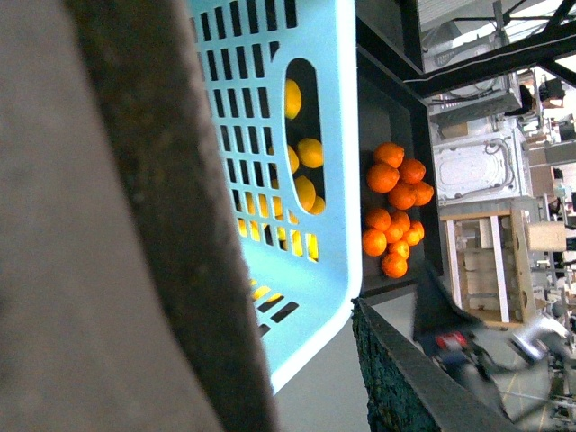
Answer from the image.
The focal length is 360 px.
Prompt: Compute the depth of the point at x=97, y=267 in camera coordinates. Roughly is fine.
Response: Roughly 66 millimetres

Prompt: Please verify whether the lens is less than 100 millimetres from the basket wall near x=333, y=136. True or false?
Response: False

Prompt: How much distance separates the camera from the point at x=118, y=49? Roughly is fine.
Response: Roughly 70 millimetres

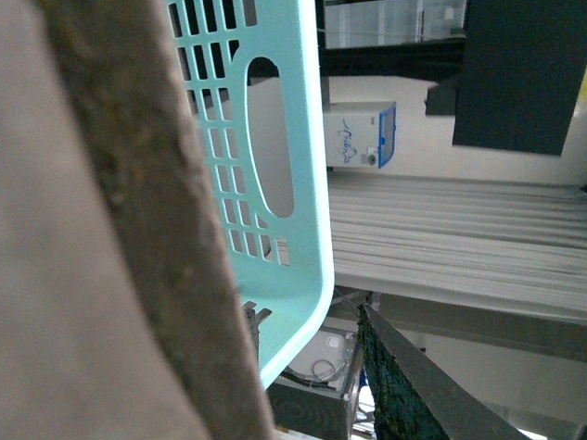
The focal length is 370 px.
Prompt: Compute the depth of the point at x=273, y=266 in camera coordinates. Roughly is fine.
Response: Roughly 310 millimetres

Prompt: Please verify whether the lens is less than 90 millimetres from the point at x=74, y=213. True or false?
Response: True

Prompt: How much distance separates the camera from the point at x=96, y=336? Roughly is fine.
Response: Roughly 60 millimetres

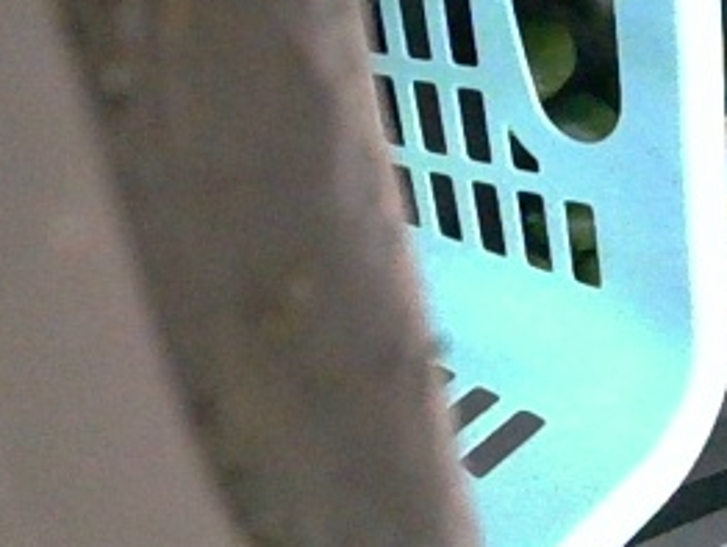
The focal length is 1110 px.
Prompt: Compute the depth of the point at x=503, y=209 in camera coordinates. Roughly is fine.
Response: Roughly 281 millimetres

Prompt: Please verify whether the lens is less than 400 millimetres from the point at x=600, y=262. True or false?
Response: True

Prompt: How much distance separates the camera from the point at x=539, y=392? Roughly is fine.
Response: Roughly 270 millimetres

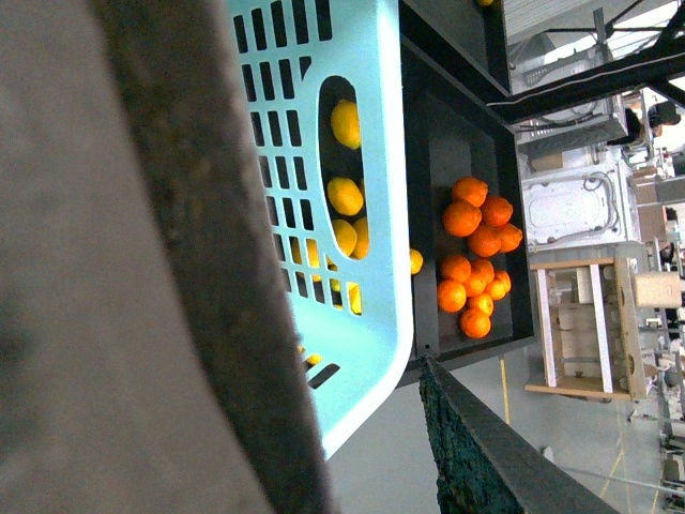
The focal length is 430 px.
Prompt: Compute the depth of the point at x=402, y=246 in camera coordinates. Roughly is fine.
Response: Roughly 237 millimetres

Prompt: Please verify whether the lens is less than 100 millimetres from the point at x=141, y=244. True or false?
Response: True

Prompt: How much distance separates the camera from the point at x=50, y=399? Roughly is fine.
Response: Roughly 63 millimetres

